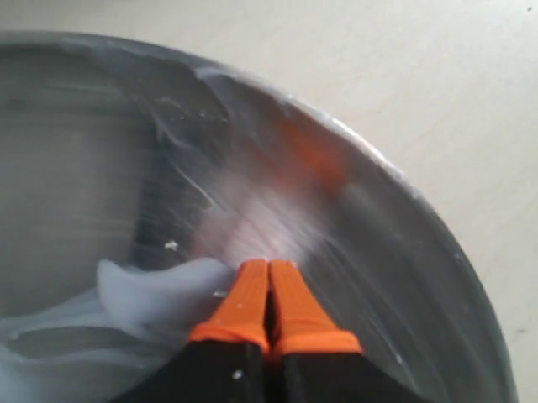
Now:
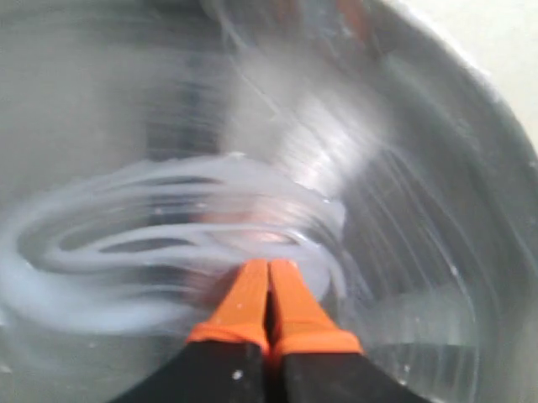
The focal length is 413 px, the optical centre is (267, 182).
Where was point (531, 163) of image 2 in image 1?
[457, 255]
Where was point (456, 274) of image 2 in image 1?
[401, 362]
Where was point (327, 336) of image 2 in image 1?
on the gripper
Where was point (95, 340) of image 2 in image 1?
out of view
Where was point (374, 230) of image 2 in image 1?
hidden
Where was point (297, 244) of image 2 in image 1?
hidden
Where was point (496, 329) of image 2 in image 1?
out of view
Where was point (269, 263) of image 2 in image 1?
moved
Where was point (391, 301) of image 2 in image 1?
hidden
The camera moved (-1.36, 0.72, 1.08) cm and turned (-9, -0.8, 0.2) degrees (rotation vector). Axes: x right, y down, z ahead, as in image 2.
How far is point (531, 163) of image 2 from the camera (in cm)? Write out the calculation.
In image 1: (457, 255)
Lens distortion: small
Corrected for the turn = (457, 255) rotated by (9, 0.8, -0.2) degrees = (461, 189)
Parallax in x = 461 - 531 = -70 px
Pixels from centre = 461 - 267 = 194 px
Depth = (focal length · move right - pixels from centre · move ahead) / parallax = (413 · (-1.36) - 194 · 1.08) / (-70) = (-561.68 - 209.52) / (-70) = -771.2 / (-70) = 11.0 cm
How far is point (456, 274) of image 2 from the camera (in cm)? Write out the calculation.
In image 1: (401, 362)
Lens distortion: small
Corrected for the turn = (401, 362) rotated by (9, 0.8, -0.2) degrees = (401, 289)
Parallax in x = 401 - 456 = -55 px
Pixels from centre = 401 - 267 = 134 px
Depth = (focal length · move right - pixels from centre · move ahead) / parallax = (413 · (-1.36) - 134 · 1.08) / (-55) = (-561.68 - 144.72) / (-55) = -706.4 / (-55) = 12.8 cm
